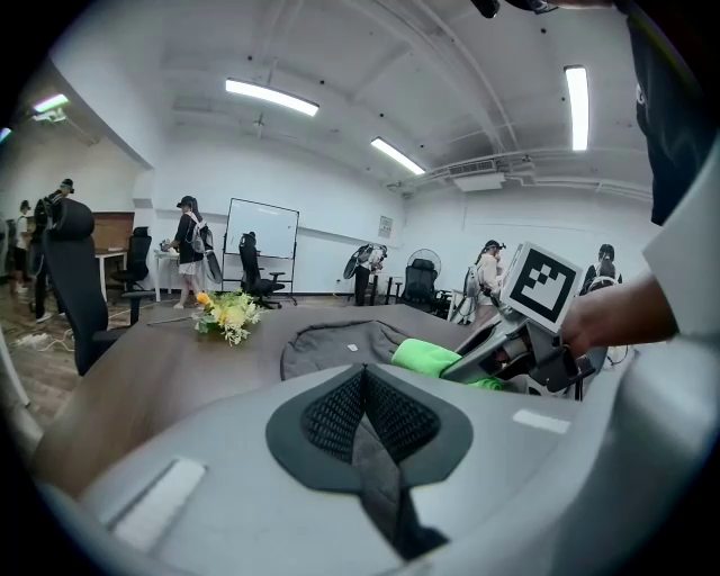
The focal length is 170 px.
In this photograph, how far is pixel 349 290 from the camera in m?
4.204

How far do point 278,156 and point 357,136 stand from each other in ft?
5.004

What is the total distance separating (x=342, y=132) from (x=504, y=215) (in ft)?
11.295

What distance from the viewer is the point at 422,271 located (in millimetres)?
2721

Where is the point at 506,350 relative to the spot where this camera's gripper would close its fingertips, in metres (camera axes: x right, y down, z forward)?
(0.141, 0.016, 0.027)

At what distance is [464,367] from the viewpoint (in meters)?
0.165

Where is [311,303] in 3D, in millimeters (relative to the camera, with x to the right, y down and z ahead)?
(-1009, 394, 3206)

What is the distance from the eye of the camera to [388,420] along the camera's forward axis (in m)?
0.082

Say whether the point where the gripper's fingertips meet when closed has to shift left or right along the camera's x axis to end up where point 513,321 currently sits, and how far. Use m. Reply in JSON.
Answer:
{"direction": "right", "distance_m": 0.148}

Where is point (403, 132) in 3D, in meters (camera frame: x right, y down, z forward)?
(0.712, -2.665, 2.364)

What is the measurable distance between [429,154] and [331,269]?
324.9cm

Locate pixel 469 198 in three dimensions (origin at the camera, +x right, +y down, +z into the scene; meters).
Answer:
(2.372, -1.880, 3.180)

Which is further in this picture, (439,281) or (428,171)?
(439,281)

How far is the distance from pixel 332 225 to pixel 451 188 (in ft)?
9.768

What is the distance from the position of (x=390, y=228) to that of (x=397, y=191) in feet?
3.603

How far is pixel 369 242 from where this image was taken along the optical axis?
13.732 ft

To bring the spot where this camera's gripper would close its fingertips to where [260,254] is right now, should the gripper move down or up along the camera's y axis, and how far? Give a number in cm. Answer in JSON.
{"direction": "up", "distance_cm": 53.7}

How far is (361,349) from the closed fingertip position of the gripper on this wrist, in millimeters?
295

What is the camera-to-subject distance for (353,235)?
3895 mm

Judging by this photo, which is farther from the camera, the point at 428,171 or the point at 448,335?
the point at 428,171

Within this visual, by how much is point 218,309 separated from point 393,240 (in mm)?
4593

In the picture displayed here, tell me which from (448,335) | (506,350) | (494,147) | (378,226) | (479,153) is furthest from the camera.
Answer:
(378,226)

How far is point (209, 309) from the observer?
366 millimetres

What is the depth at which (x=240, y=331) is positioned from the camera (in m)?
0.357

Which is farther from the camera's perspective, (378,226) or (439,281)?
(378,226)

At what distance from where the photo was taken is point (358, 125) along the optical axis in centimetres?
227.5

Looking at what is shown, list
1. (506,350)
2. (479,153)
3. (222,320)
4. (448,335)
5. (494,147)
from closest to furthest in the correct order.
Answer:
(506,350) < (222,320) < (448,335) < (494,147) < (479,153)
